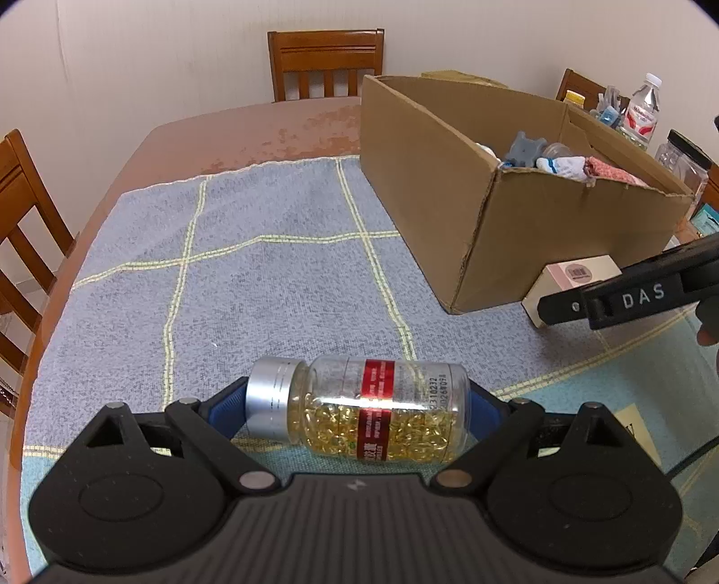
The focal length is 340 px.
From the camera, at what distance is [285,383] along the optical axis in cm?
12.8

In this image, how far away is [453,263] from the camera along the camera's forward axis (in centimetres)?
18.7

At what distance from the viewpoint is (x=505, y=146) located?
1.162 ft

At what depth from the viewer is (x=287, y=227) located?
26.4 centimetres

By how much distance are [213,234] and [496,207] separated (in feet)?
0.711

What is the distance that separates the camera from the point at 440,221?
193mm

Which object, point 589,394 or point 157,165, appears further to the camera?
point 157,165

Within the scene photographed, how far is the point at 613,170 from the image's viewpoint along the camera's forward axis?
224 mm

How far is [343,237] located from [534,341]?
162mm

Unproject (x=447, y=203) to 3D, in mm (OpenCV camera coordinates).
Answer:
(52, -56, 180)

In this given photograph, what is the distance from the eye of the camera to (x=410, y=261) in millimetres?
246

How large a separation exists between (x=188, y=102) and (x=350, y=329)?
3.756 feet

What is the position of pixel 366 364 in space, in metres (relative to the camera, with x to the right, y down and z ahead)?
(0.005, 0.025, 0.136)

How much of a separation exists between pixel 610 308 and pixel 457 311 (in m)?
0.100

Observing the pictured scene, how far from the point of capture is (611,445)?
66 mm

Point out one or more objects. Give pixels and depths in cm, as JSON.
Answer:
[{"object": "capsule bottle", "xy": [360, 415], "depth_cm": 12.2}]

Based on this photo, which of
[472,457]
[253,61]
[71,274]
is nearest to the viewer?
[472,457]

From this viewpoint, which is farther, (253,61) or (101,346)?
(253,61)
